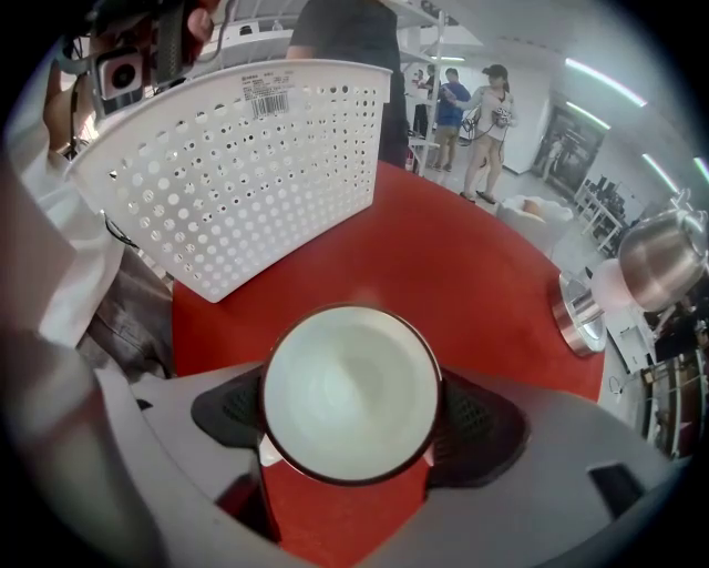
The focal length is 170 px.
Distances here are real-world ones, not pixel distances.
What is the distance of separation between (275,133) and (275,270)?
165mm

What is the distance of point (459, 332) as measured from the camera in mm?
167

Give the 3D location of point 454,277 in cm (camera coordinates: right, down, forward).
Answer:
(14.1, -0.6, 20.8)

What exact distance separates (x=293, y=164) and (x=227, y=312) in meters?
0.196

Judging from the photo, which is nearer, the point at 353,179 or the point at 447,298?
the point at 447,298

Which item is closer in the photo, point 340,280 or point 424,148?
point 340,280

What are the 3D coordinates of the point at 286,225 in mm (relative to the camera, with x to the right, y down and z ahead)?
(-83, -71, 198)

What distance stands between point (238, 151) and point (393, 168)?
0.438m

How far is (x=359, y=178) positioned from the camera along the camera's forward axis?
9.02 inches

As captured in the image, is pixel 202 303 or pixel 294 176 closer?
pixel 294 176

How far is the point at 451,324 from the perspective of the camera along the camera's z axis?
173 mm

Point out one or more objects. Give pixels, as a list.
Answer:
- cup (352, 394)

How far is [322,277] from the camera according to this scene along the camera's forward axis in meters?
0.213

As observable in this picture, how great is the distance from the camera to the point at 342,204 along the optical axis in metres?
0.243

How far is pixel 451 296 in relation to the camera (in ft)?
0.633

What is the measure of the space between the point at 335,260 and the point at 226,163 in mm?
167

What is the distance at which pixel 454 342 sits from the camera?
0.161m

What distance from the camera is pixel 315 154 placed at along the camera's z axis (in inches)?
6.28
